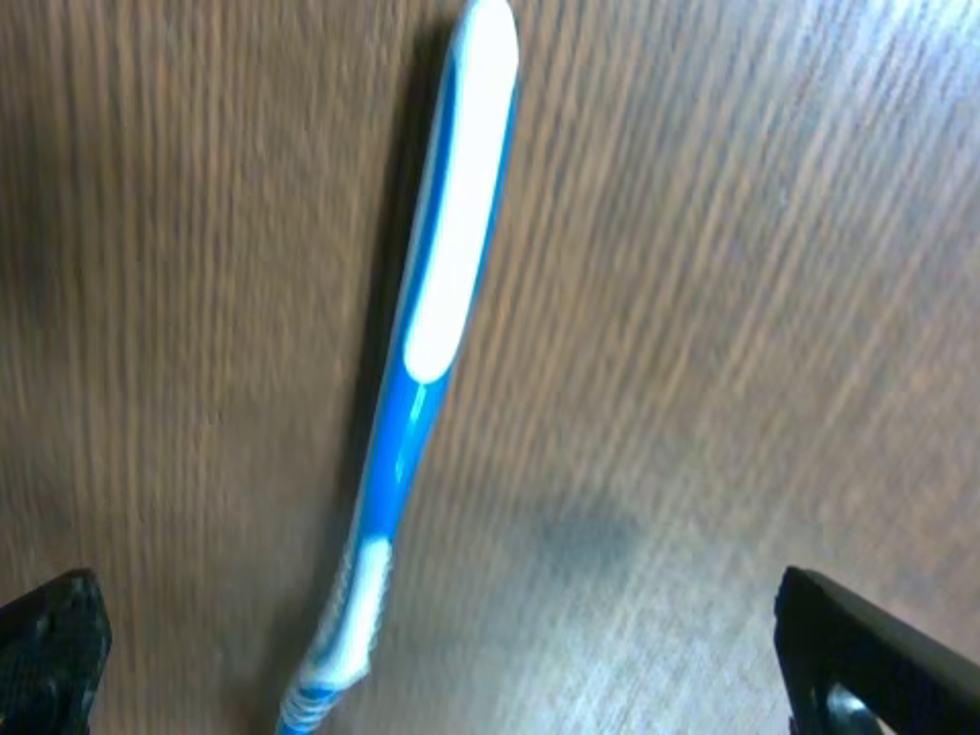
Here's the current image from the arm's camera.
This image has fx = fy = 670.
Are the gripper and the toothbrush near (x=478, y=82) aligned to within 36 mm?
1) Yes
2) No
2)
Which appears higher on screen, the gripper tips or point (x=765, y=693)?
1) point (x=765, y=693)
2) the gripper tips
2)
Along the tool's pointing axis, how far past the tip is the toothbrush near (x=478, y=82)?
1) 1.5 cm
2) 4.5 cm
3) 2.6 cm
1)
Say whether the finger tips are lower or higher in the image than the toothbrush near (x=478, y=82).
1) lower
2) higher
1)
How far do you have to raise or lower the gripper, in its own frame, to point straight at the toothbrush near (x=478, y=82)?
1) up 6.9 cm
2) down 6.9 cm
1)
